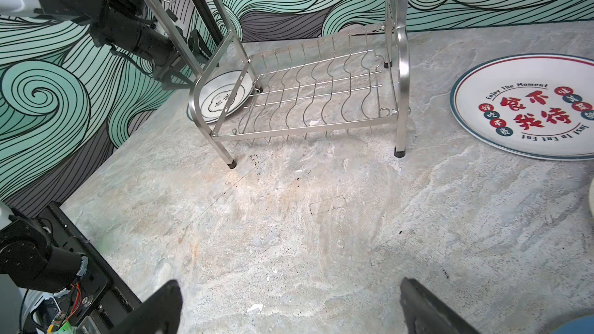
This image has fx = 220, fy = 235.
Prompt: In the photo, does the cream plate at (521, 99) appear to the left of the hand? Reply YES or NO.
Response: NO

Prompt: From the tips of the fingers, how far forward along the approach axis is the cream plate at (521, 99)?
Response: Approx. 27cm.

